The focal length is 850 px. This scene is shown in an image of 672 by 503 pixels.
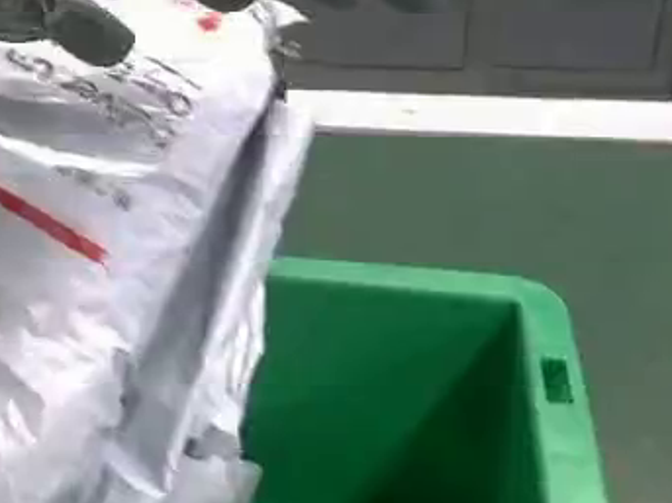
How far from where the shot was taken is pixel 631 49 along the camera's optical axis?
313.2 centimetres

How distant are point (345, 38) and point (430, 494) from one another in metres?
2.89

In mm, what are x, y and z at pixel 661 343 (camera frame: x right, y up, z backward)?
(180, -51, -512)

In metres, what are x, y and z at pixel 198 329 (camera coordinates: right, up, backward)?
(-0.035, -0.019, -0.211)

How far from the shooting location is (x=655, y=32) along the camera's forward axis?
3.10 m

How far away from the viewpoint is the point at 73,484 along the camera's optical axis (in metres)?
0.18

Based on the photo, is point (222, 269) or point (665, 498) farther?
point (665, 498)

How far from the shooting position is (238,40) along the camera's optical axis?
23.3 cm

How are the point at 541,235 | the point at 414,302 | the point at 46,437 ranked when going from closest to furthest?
the point at 46,437, the point at 414,302, the point at 541,235

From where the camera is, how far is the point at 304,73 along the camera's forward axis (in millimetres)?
3117

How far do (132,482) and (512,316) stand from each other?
169mm

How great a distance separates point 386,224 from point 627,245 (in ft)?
0.54

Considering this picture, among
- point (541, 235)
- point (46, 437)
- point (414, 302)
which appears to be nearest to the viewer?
point (46, 437)

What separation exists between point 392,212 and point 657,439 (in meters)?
0.27

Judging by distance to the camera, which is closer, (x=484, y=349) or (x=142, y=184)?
(x=142, y=184)

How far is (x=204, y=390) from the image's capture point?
0.684ft

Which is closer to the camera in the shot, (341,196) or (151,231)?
(151,231)

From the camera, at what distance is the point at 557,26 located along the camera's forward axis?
3.09 meters

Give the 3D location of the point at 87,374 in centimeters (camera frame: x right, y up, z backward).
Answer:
(-5.3, -2.6, -17.7)

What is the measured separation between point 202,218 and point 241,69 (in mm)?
46

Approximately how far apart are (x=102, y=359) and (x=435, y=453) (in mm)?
199

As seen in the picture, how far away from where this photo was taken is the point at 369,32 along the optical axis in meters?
3.10

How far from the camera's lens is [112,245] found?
0.19 m
